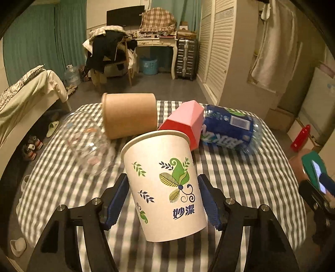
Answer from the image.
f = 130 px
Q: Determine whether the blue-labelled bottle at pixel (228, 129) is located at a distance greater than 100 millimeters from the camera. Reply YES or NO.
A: YES.
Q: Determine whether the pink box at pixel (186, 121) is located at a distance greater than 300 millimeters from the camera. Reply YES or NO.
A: NO.
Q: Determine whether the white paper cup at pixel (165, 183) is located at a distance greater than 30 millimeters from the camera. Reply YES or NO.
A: YES.
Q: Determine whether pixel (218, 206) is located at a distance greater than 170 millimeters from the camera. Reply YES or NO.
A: NO.
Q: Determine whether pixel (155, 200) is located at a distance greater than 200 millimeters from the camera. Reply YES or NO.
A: NO.
